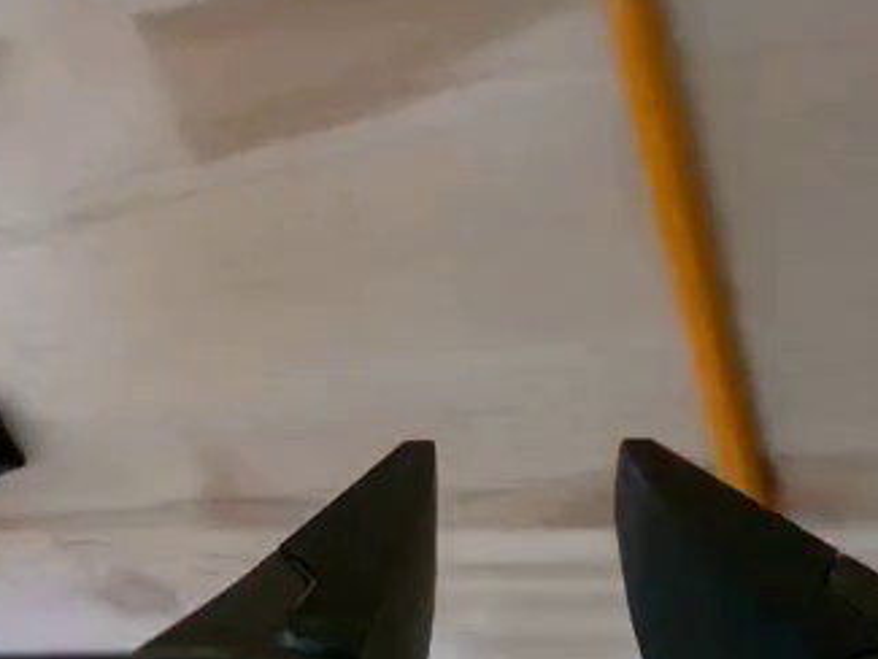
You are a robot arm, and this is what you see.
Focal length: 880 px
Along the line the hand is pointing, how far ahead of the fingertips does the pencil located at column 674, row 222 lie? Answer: 0.049 m.
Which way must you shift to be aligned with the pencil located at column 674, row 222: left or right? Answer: Right.
